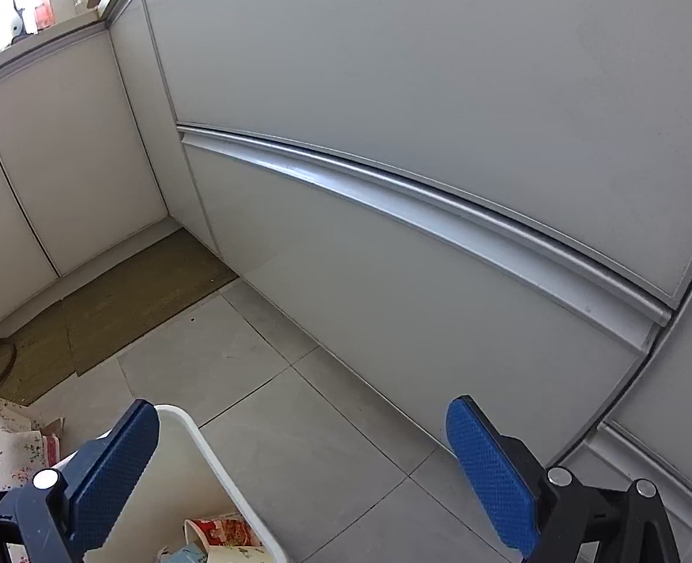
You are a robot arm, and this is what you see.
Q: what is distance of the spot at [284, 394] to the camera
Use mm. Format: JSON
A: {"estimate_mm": 598}
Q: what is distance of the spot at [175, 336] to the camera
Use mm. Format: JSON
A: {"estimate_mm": 722}
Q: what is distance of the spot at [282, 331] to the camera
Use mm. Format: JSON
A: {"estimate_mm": 713}
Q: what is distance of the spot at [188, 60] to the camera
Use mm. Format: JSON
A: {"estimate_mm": 409}
